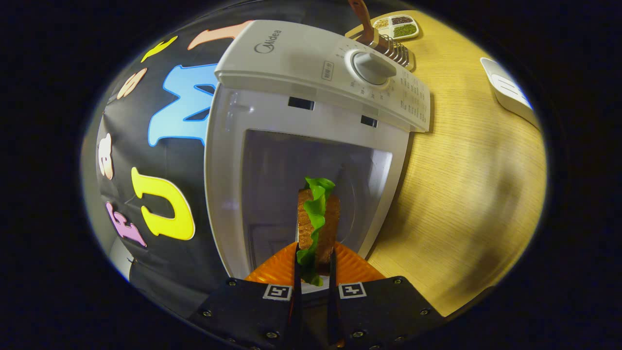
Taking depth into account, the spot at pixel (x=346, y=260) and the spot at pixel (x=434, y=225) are 6.1 inches apart.
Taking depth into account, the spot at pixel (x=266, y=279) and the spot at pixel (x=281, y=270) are 0.6 inches apart.
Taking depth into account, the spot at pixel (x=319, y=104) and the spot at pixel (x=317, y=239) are 5.0 inches apart.
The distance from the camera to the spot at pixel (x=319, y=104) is 4.8 inches.
